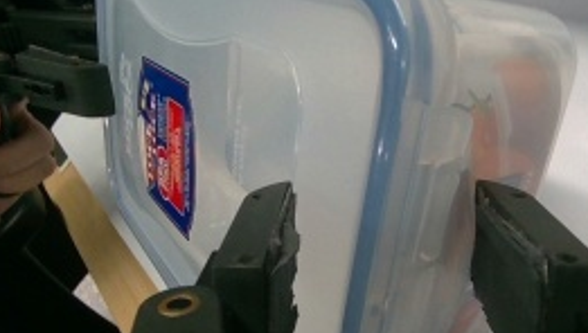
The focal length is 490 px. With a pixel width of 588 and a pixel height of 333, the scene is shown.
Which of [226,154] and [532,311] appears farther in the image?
[226,154]

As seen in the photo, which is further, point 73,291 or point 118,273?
point 73,291

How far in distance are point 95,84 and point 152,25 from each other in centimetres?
3.4

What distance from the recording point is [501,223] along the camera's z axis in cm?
8.5

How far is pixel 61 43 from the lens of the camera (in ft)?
0.877

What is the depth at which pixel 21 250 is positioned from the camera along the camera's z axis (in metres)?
0.453

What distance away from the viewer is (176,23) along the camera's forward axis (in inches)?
7.37

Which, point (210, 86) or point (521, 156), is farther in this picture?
point (210, 86)

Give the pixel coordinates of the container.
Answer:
(316, 127)

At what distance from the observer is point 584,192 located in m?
0.157

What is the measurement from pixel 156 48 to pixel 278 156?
0.101 metres

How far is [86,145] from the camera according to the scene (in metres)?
0.454

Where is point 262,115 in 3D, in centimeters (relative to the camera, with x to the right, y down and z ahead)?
(-0.8, -1.4, 13.8)

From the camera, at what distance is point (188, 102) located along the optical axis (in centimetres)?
19.0

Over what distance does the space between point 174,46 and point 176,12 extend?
0.013m

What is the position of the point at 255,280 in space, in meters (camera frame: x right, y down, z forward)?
(-0.005, 0.017, 0.071)

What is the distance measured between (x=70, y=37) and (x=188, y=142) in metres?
0.116

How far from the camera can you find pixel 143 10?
0.687 ft
